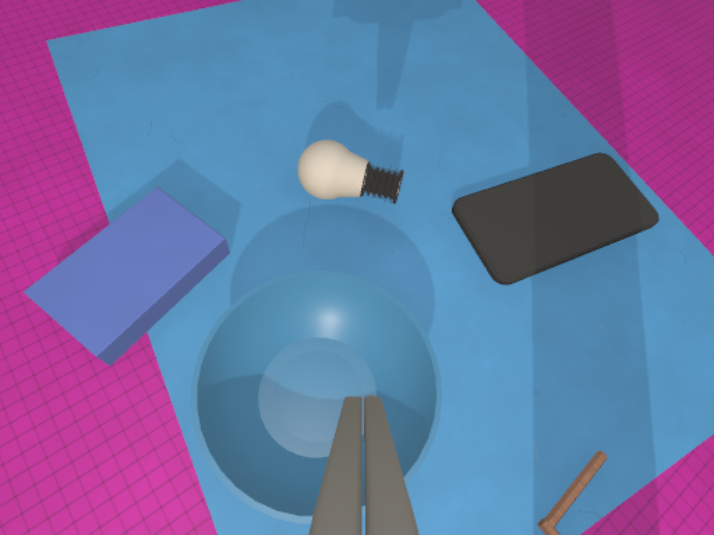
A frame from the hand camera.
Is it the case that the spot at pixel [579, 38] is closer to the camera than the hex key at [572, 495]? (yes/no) no
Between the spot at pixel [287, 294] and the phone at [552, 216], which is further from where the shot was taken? The phone at [552, 216] is the more distant one.
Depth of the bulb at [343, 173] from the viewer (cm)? Estimated at 30.3 centimetres.
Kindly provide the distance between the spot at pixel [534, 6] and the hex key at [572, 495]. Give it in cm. About 46.6 centimetres apart.
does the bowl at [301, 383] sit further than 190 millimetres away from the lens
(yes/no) yes
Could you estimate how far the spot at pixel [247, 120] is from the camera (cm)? Roughly 35.9 centimetres.
